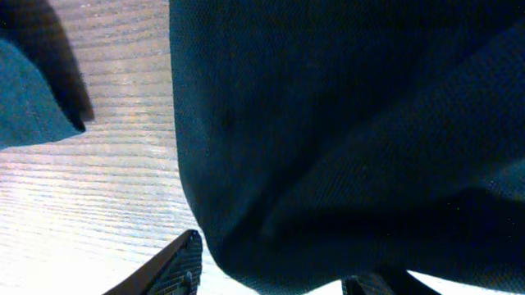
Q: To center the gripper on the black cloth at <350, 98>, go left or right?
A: right
